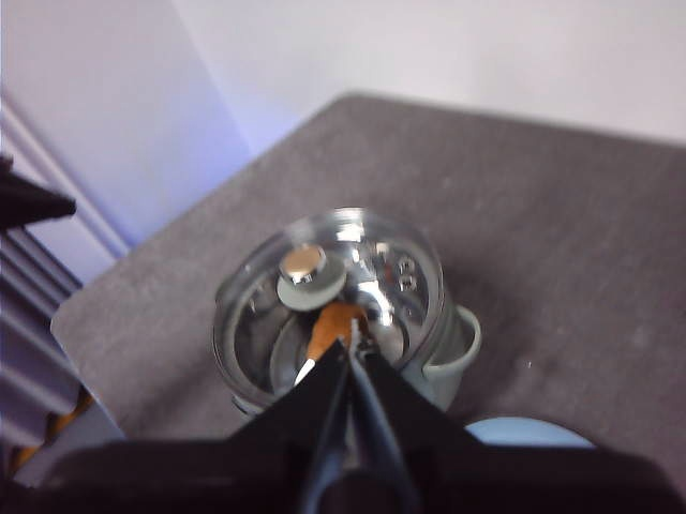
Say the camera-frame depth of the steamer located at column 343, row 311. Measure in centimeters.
Maybe 51.2 centimeters.

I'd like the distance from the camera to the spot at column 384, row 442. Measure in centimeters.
About 8.5 centimeters.

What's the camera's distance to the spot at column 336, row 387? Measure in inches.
Around 3.9 inches.

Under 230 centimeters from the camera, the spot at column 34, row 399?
Yes.

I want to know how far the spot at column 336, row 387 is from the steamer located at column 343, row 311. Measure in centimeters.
About 41.3 centimeters.

